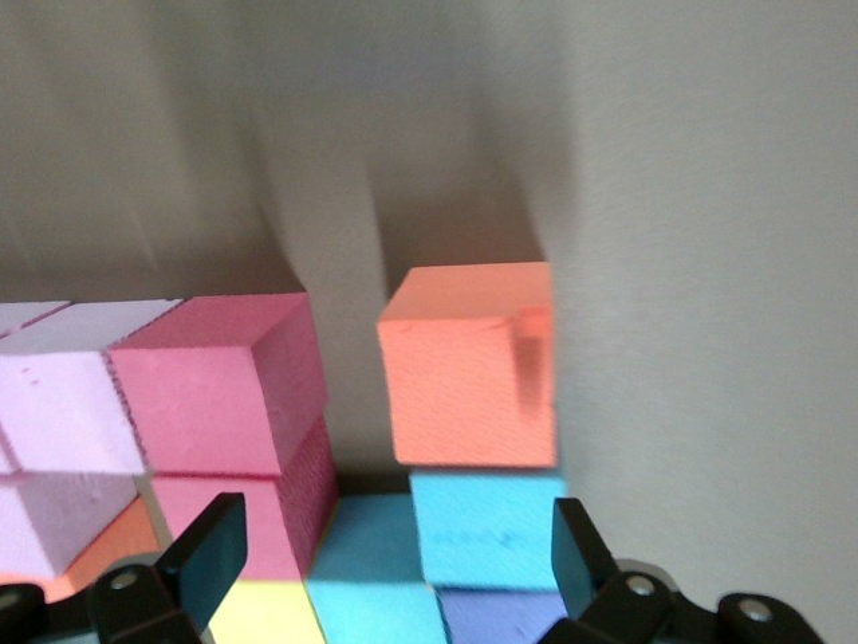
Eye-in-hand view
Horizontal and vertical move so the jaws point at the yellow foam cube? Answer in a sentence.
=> Getting the TCP in line with the yellow foam cube takes 7.4 centimeters to the left and 8.3 centimeters down.
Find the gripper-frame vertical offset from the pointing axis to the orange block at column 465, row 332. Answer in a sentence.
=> In the wrist camera image, the vertical offset of the orange block at column 465, row 332 from the gripper's pointing line is 6.0 centimeters up.
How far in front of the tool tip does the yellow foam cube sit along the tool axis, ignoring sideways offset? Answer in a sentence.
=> The gripper's remaining advance to be level with the yellow foam cube is 8.0 centimeters.
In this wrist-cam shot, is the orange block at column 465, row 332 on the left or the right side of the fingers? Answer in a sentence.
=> With the gripper as reference, the orange block at column 465, row 332 sits to the right.
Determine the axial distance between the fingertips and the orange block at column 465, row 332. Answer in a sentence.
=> The fingertips would draw even with the orange block at column 465, row 332 after a forward move of 0.8 centimeters.
